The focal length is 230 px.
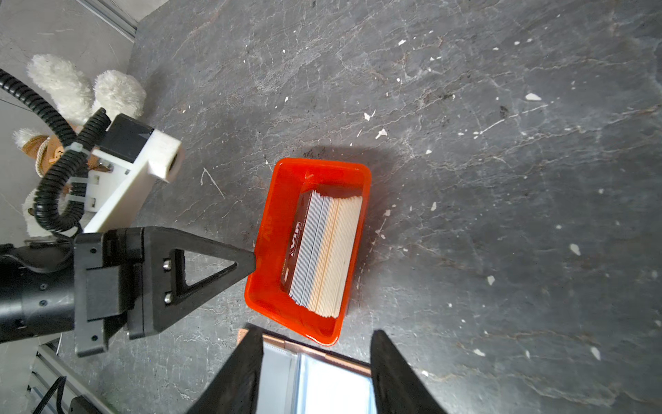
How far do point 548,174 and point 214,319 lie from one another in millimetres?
341

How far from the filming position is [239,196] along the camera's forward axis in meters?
0.296

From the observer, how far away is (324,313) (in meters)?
0.173

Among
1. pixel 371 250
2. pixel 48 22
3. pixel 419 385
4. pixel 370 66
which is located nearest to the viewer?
pixel 419 385

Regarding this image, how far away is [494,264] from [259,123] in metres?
0.283

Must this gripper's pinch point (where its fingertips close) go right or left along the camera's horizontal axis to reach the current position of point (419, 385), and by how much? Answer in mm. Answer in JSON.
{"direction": "right", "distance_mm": 30}

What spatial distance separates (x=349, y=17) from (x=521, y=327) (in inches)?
12.57

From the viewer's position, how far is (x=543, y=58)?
0.175 m

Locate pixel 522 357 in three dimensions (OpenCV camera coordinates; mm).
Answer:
(134, 91, 151)

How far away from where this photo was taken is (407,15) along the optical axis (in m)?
0.234

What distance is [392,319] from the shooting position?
189 mm

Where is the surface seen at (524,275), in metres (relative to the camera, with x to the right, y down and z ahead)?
(0.142, 0.043, 0.158)

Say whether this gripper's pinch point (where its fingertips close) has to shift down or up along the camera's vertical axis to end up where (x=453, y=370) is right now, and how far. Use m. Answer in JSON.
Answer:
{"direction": "down", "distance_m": 0.058}

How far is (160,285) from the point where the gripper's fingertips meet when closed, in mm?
119

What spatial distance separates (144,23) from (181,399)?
73.2cm

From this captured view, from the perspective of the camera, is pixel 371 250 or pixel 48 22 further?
pixel 48 22

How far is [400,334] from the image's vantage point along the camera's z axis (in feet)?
0.606

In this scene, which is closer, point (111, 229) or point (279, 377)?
point (111, 229)

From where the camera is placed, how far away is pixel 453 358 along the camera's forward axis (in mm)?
167

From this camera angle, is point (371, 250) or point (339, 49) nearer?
point (371, 250)

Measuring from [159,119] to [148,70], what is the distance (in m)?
0.148

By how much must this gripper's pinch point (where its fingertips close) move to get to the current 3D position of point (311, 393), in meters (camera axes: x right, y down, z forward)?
(-0.003, 0.101, 0.107)

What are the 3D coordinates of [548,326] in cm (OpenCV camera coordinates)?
(14.9, 7.1, 14.8)

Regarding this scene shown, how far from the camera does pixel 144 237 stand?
15.2 centimetres

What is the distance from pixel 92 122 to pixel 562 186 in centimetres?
33.0

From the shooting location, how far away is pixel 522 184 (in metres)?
0.167

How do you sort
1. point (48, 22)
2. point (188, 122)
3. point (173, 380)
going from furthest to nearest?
point (48, 22), point (188, 122), point (173, 380)
